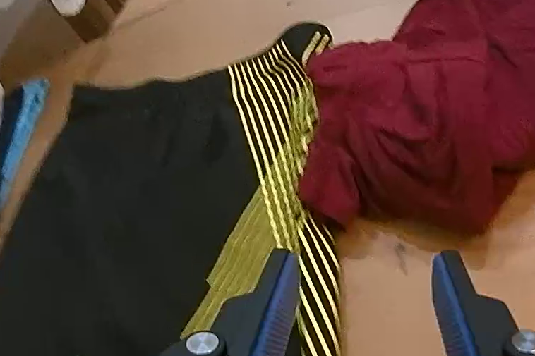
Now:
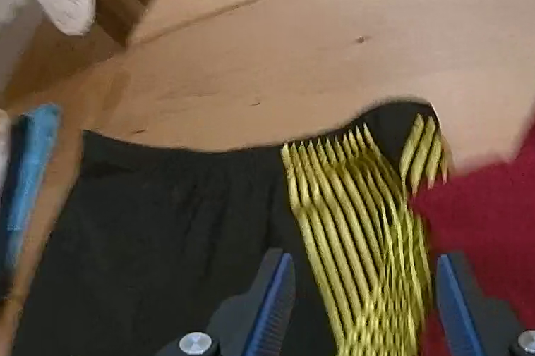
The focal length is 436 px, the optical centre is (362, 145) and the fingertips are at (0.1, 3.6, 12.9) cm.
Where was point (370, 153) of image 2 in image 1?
[285, 58]
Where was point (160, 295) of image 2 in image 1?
[126, 206]
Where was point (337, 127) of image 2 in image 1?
[266, 48]
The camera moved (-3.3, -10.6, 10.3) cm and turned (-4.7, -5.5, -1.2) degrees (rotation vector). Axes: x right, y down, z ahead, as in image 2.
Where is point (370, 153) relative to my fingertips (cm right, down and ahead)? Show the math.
Same point in image 1: (285, 58)
Lens distortion: small
Corrected for the turn = (285, 58) rotated by (4.7, 5.5, 1.2) degrees = (329, 20)
Shift in y = 20 - 153 = -133 px
Pixels from centre = 20 - 145 = -125 px
Depth = (focal length × move down - pixels from centre × move ahead) / shift = (436 × (-10.6) - (-125) × 10.3) / (-133) = (-4621.6 - (-1287.5)) / (-133) = -3334.1 / (-133) = 25.1 cm
Right of the camera = (x - centre x) × depth / focal length = (370 - 362) × 25.1 / 436 = 0.5 cm
Down from the camera = (y - centre y) × depth / focal length = (153 - 145) × 25.1 / 436 = 0.5 cm
From the fingertips = (right, down, depth) - fingertips = (0.5, 0.5, 25.1) - (0.1, 3.6, 12.9) = (0.4, -3.1, 12.2) cm
If I closed now, would that point be between the fingertips? no
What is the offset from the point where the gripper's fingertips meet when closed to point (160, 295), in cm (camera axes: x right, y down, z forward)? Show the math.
Same point in image 1: (126, 206)
Lens distortion: too large to triangulate
Depth by eye ≈ 26.3 cm
Right of the camera ≈ -13.8 cm
Down from the camera ≈ 10.3 cm
From the fingertips = (right, down, depth) - fingertips = (-13.8, 10.3, 26.3) - (0.1, 3.6, 12.9) = (-13.9, 6.7, 13.4) cm
If I closed now, would that point be between the fingertips? no
